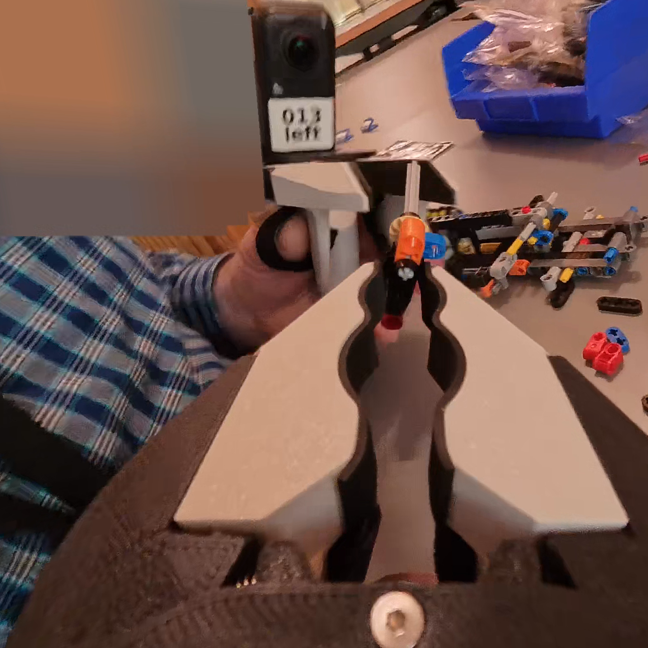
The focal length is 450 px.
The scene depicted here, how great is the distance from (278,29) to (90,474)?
9.05 inches

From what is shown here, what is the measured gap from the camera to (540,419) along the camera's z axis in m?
0.074

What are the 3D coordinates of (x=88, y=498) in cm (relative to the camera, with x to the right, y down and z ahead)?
(-8.3, 6.4, 18.6)

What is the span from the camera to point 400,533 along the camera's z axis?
203 millimetres

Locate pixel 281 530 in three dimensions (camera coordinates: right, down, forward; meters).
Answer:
(-0.005, 0.029, 0.066)

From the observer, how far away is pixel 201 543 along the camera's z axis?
6.5cm

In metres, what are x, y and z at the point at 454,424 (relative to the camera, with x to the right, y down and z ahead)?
(0.023, 0.017, 0.076)

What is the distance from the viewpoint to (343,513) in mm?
72

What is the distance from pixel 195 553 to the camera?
0.211 ft

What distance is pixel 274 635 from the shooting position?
0.051m

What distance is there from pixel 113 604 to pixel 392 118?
85.1 cm

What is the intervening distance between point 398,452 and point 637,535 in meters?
0.184

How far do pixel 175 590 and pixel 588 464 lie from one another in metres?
0.061

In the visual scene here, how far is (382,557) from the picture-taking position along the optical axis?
0.200 meters

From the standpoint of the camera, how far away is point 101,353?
0.739 feet

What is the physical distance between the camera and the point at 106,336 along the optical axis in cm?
23.3
